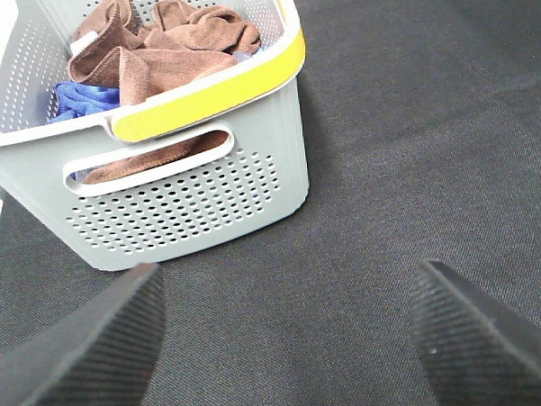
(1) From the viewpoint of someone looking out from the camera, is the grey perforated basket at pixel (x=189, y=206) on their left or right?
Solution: left
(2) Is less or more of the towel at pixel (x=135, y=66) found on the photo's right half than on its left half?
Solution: less
